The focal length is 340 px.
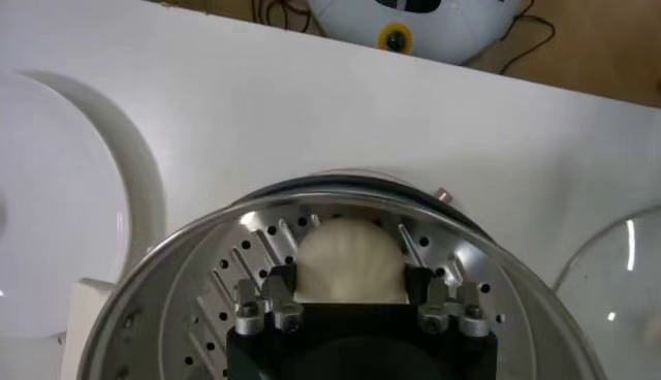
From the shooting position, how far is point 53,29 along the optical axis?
0.384 m

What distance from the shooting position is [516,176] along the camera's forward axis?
0.364m

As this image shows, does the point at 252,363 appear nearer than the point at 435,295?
Yes

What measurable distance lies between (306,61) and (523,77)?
0.934m

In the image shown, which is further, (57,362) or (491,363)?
(57,362)

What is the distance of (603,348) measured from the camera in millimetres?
380

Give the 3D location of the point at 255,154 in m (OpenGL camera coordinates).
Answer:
(-0.090, 0.042, -0.385)

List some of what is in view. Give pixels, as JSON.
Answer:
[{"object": "smooth cream baozi", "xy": [349, 260]}]

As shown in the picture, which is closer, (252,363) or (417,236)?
(252,363)

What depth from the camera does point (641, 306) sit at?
369 mm

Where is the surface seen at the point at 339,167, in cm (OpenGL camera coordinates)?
(0.5, 2.6, -37.9)

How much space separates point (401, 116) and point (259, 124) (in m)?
0.157

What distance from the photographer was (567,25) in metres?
1.003

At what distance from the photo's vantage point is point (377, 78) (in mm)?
364

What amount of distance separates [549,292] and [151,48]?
433 mm

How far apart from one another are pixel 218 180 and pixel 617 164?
17.15 inches

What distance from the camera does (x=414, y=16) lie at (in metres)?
0.811

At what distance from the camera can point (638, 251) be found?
361mm
